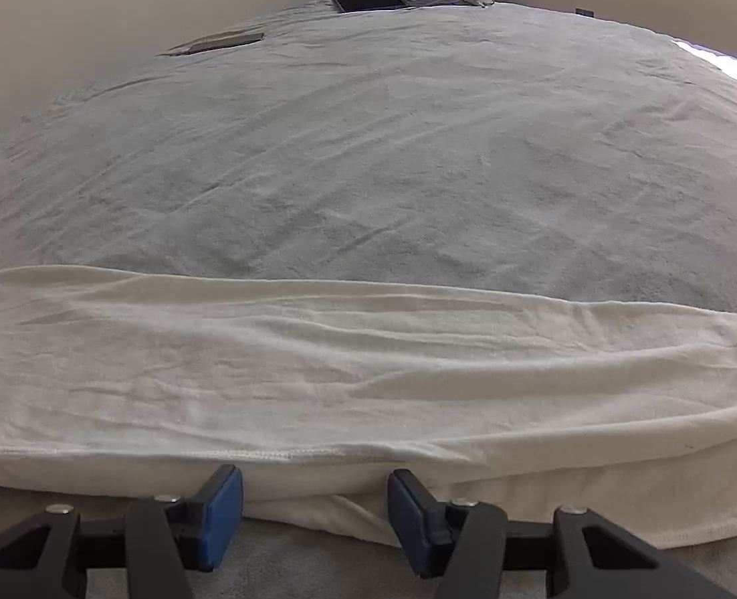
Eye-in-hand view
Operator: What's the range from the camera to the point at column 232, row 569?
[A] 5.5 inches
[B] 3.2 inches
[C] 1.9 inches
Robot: A
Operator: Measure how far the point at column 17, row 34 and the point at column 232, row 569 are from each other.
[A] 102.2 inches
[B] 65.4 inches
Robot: B
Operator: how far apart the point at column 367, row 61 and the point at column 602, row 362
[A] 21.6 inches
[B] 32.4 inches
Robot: A
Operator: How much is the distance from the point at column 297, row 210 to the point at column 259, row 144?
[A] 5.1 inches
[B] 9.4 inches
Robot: A
